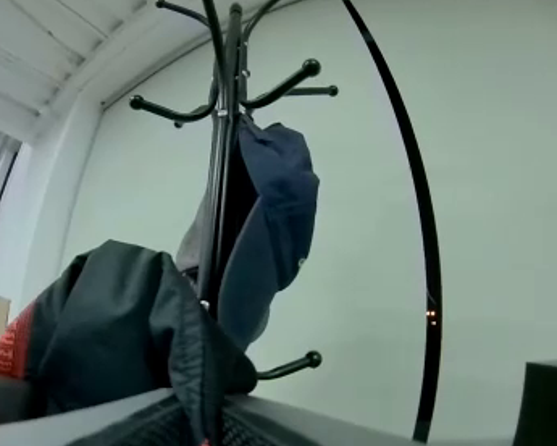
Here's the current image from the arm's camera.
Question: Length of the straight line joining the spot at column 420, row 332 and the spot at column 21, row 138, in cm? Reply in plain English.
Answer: Straight-line distance, the spot at column 420, row 332 to the spot at column 21, row 138: 337.1 cm.

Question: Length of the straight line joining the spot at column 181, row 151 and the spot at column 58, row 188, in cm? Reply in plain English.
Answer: Straight-line distance, the spot at column 181, row 151 to the spot at column 58, row 188: 97.9 cm.

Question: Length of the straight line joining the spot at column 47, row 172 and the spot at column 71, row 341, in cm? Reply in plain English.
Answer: Straight-line distance, the spot at column 47, row 172 to the spot at column 71, row 341: 181.6 cm.

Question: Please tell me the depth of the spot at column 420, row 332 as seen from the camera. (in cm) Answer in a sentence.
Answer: The distance between the lens and the spot at column 420, row 332 is 48.3 cm.

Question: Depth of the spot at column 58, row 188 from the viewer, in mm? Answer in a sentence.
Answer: The spot at column 58, row 188 lies at roughly 1152 mm from the camera.

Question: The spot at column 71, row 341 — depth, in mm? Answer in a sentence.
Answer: The spot at column 71, row 341 is at a depth of 76 mm.

